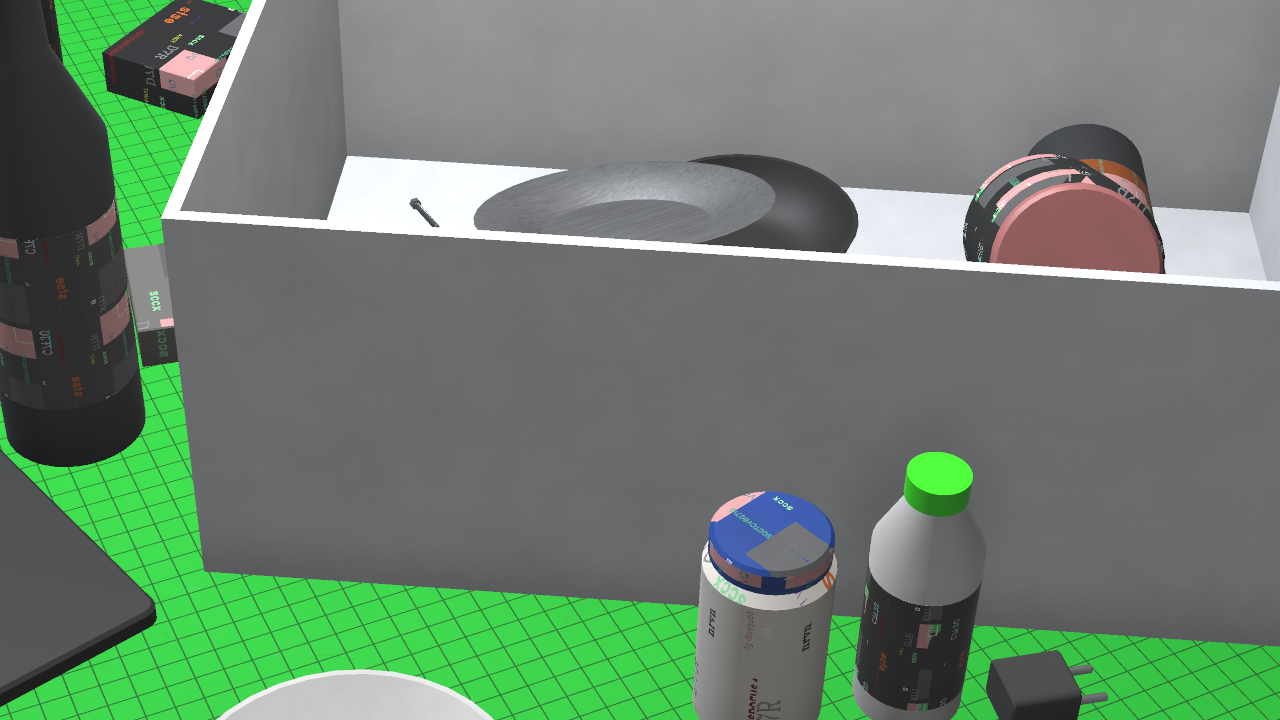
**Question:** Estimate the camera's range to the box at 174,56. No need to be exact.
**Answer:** Looks like 1.5 meters.

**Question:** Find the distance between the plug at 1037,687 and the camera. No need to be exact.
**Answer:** 1.1 meters.

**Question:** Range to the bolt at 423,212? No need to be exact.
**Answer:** Estimated at 1.4 meters.

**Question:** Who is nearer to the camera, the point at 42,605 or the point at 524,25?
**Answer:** That's the point at 42,605.

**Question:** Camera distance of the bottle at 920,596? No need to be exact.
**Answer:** It's 1.0 meters away.

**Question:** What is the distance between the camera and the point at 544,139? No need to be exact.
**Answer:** It's roughly 1.4 meters from the lens.

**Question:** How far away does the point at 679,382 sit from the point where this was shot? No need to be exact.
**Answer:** I'd estimate 1.0 meters.

